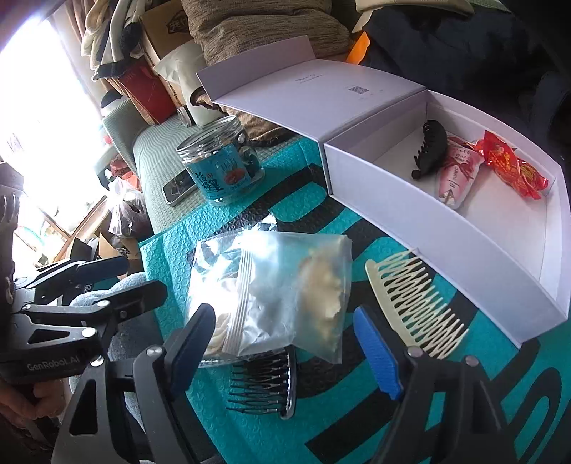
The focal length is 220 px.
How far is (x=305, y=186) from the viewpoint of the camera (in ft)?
0.727

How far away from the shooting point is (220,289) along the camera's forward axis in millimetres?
161

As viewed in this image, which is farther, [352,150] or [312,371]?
[352,150]

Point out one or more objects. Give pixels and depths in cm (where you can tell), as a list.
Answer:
- white box (421, 221): 12.4 cm
- teal padded mat (249, 439)
- smaller black comb (268, 385): 11.9 cm
- pink packet (455, 175): 16.4 cm
- green quilted cushion (153, 150): 48.9 cm
- clear jar (221, 160)

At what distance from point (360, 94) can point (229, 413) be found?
12.43 inches

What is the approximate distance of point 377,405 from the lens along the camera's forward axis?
101 mm

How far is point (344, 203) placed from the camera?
0.193 metres

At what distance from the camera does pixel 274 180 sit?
239 millimetres

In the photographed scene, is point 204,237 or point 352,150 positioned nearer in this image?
point 352,150

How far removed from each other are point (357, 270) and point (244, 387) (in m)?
0.117

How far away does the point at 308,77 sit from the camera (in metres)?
0.240

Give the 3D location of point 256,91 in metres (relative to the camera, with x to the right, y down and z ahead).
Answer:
(-0.038, -0.213, 0.245)

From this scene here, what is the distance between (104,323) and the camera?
0.253 feet

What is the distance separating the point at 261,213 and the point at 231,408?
17.2 centimetres

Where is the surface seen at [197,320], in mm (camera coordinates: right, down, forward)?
(-42, 35, 95)

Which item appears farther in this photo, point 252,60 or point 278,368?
point 252,60

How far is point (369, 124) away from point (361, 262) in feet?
0.434

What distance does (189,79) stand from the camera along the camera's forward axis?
34.4 centimetres
